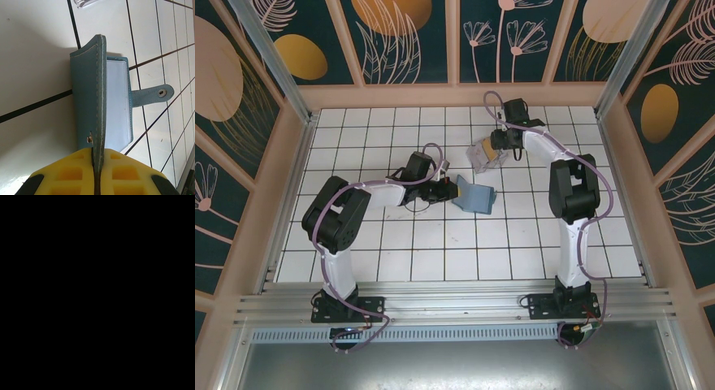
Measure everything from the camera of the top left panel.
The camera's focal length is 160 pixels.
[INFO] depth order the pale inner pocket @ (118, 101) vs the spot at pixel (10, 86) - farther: The pale inner pocket @ (118, 101)
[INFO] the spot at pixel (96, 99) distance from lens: 0.075 meters
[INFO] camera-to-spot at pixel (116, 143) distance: 0.165 meters
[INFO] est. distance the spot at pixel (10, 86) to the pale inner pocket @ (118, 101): 0.102 meters
